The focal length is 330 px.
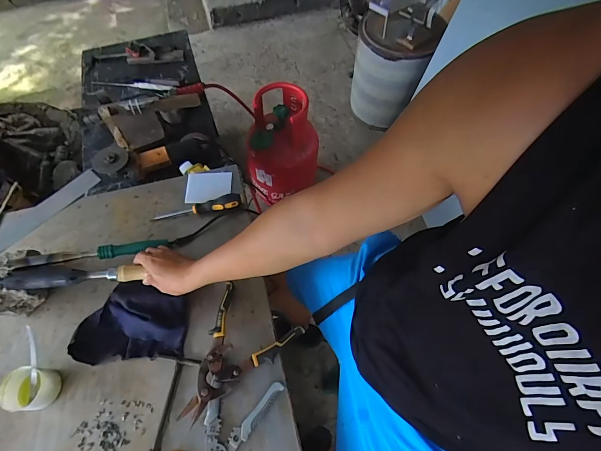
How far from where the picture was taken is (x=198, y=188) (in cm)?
76.4

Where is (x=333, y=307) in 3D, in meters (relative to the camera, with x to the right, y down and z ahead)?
(0.065, 0.160, 0.653)

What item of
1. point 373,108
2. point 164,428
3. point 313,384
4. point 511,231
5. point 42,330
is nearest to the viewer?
point 511,231

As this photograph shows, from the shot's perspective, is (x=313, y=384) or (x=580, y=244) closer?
(x=580, y=244)

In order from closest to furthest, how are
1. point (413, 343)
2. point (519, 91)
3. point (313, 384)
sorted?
point (519, 91) → point (413, 343) → point (313, 384)

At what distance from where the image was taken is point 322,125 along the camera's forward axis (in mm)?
1947

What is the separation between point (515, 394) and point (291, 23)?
8.771 feet

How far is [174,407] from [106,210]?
0.446m

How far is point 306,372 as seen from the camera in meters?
1.270

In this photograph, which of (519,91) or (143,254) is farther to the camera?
(143,254)

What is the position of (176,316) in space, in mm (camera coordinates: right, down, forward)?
(-229, 168, 614)

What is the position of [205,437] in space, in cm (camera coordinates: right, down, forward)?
(-15.2, 34.1, 53.5)

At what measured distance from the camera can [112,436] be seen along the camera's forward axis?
546 mm

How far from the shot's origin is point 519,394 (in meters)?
0.334

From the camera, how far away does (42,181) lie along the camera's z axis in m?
1.540

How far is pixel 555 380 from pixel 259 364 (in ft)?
1.392

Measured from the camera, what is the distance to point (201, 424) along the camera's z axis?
54.8cm

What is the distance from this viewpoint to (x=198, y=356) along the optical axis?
23.55 inches

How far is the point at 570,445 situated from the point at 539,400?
1.49 inches

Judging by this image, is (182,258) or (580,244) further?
(182,258)

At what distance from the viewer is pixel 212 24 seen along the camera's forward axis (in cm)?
232.9

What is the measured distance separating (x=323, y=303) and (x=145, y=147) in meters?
0.739

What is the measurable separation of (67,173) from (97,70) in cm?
58.2
